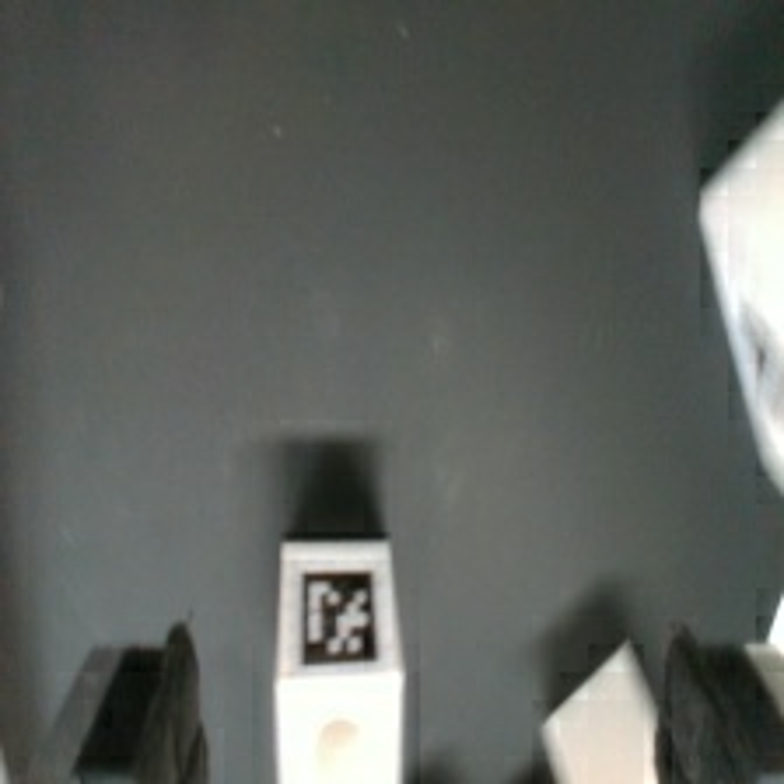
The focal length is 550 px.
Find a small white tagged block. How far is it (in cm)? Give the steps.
Position in the image: (337, 687)
Endpoints: (278, 663), (400, 663)
Span in the image = 400 - 278 = 122 px
Real span: about 3.1 cm
Distance from the camera = focal length * real span / span in the image = 550 * 3.1 / 122 = 14.0 cm
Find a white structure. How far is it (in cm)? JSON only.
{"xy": [740, 211], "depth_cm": 14.1}
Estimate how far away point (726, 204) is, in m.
0.143
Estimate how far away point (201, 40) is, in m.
0.121
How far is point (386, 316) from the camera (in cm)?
14.4
